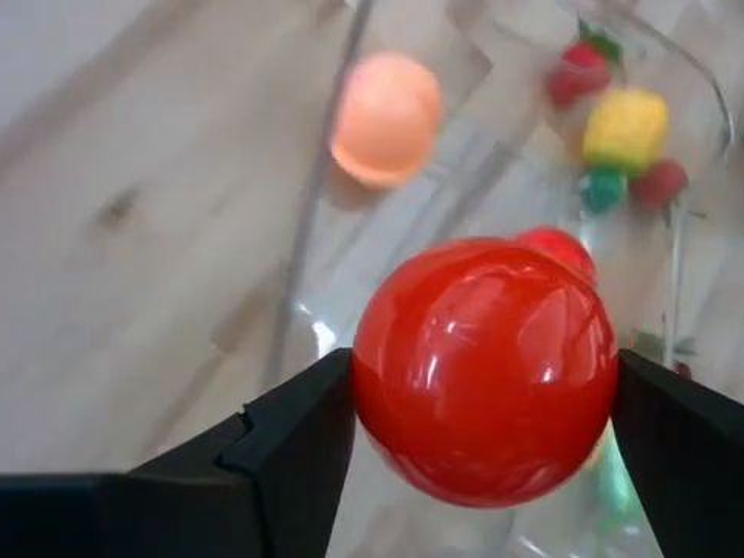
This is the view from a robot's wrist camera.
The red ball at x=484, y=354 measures 4.9 cm across.
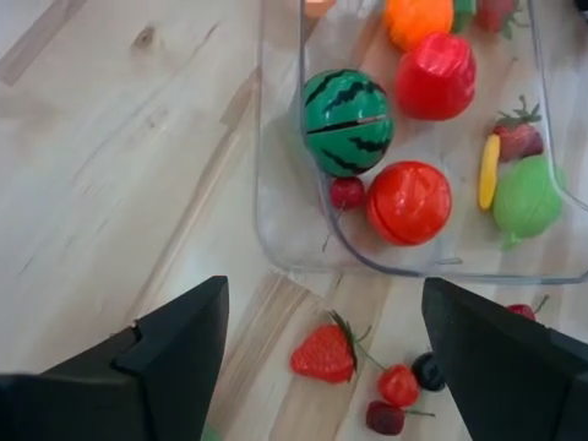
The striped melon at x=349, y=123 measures 5.1 cm across.
